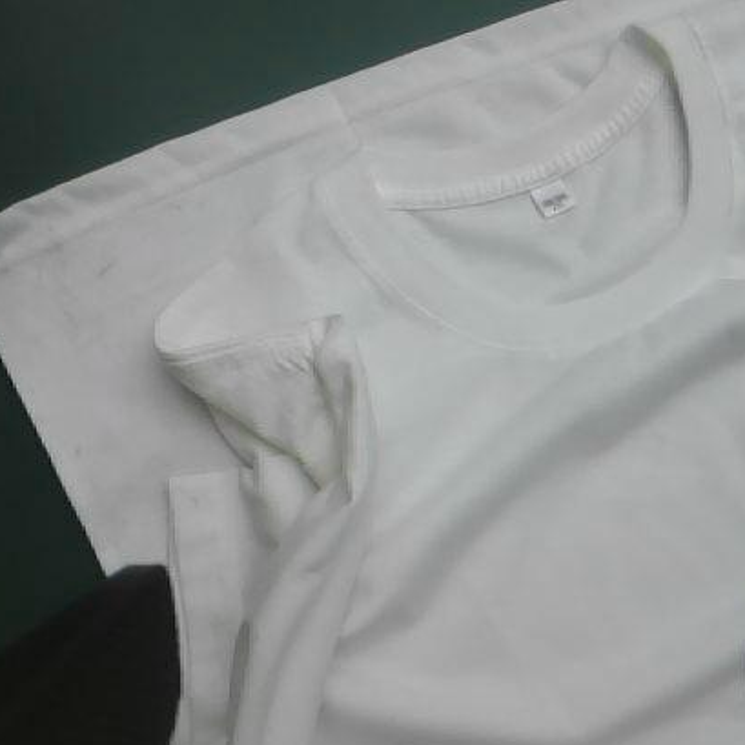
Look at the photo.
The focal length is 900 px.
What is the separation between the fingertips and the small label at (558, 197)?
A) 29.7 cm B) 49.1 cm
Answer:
A
